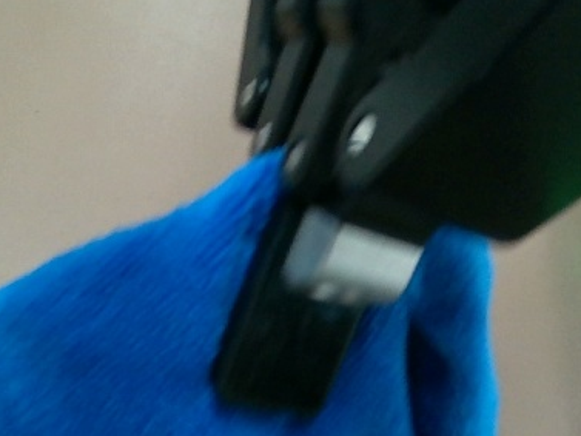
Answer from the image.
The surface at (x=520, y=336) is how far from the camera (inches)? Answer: 25.0 inches
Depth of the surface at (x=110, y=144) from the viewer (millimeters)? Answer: 587 millimeters
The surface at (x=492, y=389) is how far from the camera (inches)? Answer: 5.2 inches
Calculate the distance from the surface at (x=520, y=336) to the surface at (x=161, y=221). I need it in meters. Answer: 0.612 meters
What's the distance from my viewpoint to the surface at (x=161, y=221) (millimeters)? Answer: 100 millimeters
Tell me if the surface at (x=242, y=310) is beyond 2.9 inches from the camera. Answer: Yes
